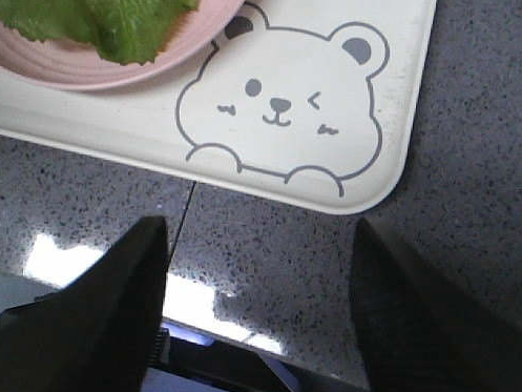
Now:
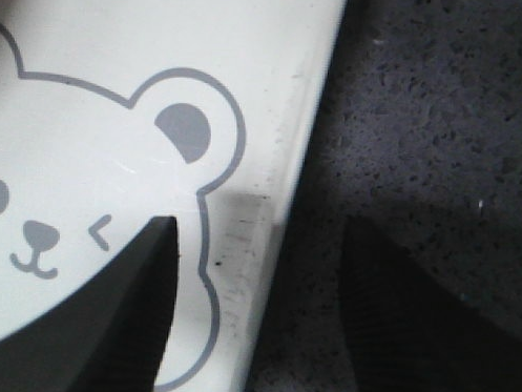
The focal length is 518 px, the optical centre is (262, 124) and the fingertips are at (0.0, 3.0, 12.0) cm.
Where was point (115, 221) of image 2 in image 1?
[322, 94]
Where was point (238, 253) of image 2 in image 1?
[390, 105]
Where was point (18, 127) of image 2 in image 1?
[266, 53]
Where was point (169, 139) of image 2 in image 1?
[349, 54]
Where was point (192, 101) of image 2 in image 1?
[361, 36]
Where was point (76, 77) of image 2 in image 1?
[298, 28]
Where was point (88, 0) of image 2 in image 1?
out of view
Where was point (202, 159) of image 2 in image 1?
[367, 62]
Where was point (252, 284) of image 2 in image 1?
[400, 118]
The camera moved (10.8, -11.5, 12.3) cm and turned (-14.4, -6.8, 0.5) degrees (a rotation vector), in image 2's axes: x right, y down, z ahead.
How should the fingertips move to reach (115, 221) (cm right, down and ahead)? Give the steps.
Same point in image 1: (322, 94)
Lens distortion: small
With the camera's turn undone = (322, 94) rotated by (14.4, 6.8, -0.5) degrees = (389, -45)
Shift in x = 389 − 115 = 274 px
Pixels from centre = 389 − 262 = 127 px
Depth = (focal length × move right − pixels from centre × move ahead) ÷ shift = (518 × 10.8 − 127 × 12.3) ÷ 274 = (5594.4 − 1562.1) ÷ 274 = 4032.3 ÷ 274 = 14.7 cm
Right of the camera = (x − centre x) × depth ÷ focal length = (115 − 262) × 14.7 ÷ 518 = -4.2 cm
Down from the camera = (y − centre y) × depth ÷ focal length = (221 − 124) × 14.7 ÷ 518 = 2.8 cm
Offset = (right, down, depth) − fingertips = (-4.2, 2.8, 14.7) − (0.0, 3.0, 12.0) = (-4.2, -0.2, 2.7) cm
Between the fingers? no
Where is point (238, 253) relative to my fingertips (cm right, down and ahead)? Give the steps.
Same point in image 1: (390, 105)
Lens distortion: small
With the camera's turn undone = (390, 105) rotated by (14.4, 6.8, -0.5) degrees = (464, -35)
Shift in y = -35 − 253 = -288 px
Pixels from centre = -35 − 124 = -159 px
Depth = (focal length × move down − pixels from centre × move ahead) ÷ shift = (518 × (-11.5) − (-159) × 12.3) ÷ (-288) = (-5957 − (-1955.7)) ÷ (-288) = -4001.3 ÷ (-288) = 13.9 cm
Right of the camera = (x − centre x) × depth ÷ focal length = (238 − 262) × 13.9 ÷ 518 = -0.6 cm
Down from the camera = (y − centre y) × depth ÷ focal length = (253 − 124) × 13.9 ÷ 518 = 3.5 cm
Offset = (right, down, depth) − fingertips = (-0.6, 3.5, 13.9) − (0.0, 3.0, 12.0) = (-0.6, 0.5, 1.9) cm
Between the fingers? no
